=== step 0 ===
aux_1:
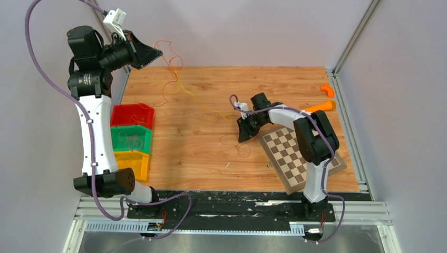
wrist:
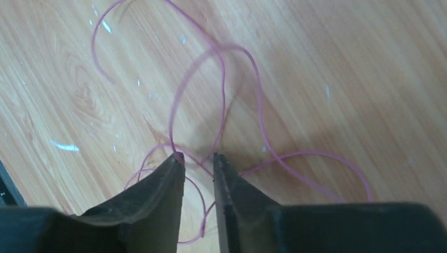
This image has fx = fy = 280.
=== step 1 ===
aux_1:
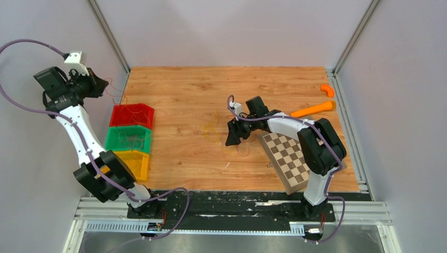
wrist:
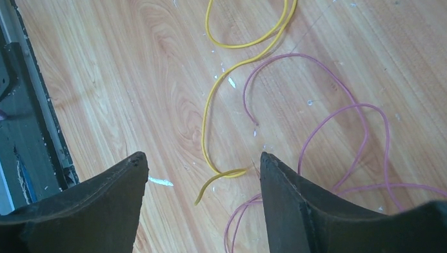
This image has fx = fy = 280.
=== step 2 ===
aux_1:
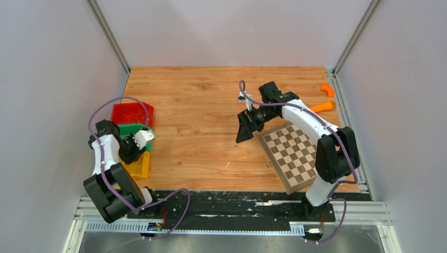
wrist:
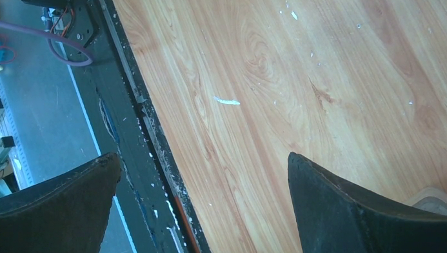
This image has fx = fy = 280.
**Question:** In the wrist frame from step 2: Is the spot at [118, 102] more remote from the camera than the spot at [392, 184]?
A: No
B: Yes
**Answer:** B: Yes

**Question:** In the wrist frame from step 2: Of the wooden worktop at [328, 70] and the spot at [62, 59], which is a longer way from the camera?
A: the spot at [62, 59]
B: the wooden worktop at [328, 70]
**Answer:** A: the spot at [62, 59]

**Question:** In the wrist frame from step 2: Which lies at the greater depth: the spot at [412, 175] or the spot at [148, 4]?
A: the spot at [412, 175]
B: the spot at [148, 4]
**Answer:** B: the spot at [148, 4]

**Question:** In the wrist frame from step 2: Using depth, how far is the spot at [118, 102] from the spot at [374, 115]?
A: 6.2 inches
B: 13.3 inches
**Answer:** B: 13.3 inches

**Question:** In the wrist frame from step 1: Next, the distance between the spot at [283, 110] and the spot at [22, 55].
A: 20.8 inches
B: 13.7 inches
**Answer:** B: 13.7 inches

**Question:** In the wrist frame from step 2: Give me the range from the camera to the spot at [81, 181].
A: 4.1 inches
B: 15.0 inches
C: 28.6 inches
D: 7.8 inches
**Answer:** A: 4.1 inches

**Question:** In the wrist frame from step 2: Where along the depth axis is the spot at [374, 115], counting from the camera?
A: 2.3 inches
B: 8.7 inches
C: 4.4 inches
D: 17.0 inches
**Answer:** B: 8.7 inches

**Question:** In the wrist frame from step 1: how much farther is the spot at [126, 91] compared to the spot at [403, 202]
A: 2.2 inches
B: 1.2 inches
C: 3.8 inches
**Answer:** C: 3.8 inches

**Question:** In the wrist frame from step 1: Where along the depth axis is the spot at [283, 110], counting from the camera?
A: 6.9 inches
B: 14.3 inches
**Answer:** A: 6.9 inches

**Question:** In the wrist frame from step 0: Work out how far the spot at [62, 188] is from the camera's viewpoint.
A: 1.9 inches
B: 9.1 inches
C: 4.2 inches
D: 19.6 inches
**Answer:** B: 9.1 inches

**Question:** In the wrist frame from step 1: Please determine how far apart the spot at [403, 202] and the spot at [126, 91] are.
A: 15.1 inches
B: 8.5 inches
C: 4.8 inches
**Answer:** B: 8.5 inches

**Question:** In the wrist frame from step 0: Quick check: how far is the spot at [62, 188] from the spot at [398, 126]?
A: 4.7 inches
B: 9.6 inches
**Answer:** B: 9.6 inches

